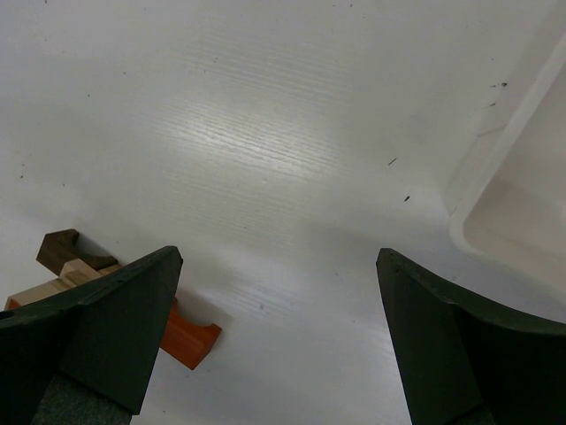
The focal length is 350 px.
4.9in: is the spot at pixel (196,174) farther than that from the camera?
yes
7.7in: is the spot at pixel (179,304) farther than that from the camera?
yes
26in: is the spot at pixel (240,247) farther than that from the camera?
no
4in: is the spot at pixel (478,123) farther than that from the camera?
yes
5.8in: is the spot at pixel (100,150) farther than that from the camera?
yes
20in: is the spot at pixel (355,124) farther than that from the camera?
no
